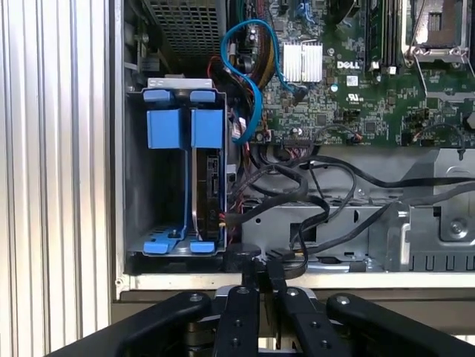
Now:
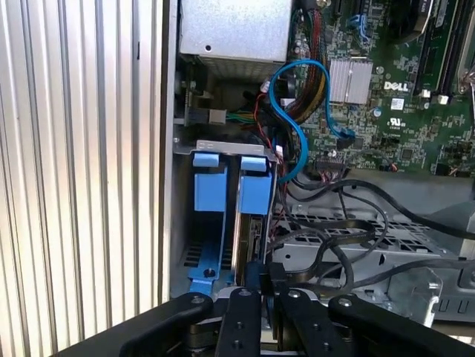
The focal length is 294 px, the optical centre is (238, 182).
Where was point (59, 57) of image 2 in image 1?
[36, 64]
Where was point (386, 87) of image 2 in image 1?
[339, 66]
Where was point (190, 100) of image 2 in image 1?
[143, 53]
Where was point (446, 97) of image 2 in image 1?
[394, 68]
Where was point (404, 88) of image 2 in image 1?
[356, 66]
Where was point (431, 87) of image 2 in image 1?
[378, 58]
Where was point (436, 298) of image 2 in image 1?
[408, 225]
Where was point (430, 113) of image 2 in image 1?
[384, 86]
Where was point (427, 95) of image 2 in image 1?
[376, 66]
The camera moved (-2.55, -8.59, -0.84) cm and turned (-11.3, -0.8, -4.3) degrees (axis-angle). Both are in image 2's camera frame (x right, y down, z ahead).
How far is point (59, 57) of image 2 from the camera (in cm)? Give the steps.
In image 1: (36, 64)
Lens distortion: small
Without the rotation = (36, 64) rotated by (11.3, 0.8, 4.3) degrees = (32, -26)
Shift in y = -26 − 57 = -83 px
Pixels from centre = -26 − 182 = -208 px
Depth = (focal length × move down − pixels from centre × move ahead) ÷ shift = (294 × (-8.59) − (-208) × (-0.84)) ÷ (-83) = (-2525.46 − 174.72) ÷ (-83) = -2700.18 ÷ (-83) = 32.5 cm
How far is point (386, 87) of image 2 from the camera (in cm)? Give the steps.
In image 1: (339, 66)
Lens distortion: small
Without the rotation = (339, 66) rotated by (11.3, 0.8, 4.3) degrees = (366, 1)
Shift in y = 1 − 87 = -86 px
Pixels from centre = 1 − 182 = -181 px
Depth = (focal length × move down − pixels from centre × move ahead) ÷ shift = (294 × (-8.59) − (-181) × (-0.84)) ÷ (-86) = (-2525.46 − 152.04) ÷ (-86) = -2677.5 ÷ (-86) = 31.1 cm
